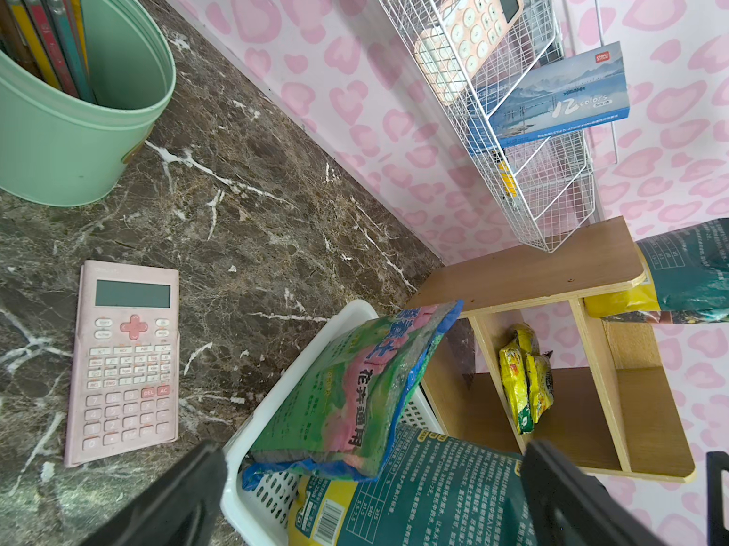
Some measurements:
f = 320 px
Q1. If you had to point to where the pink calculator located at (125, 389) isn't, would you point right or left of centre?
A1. right

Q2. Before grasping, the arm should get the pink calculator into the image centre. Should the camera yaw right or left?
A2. left

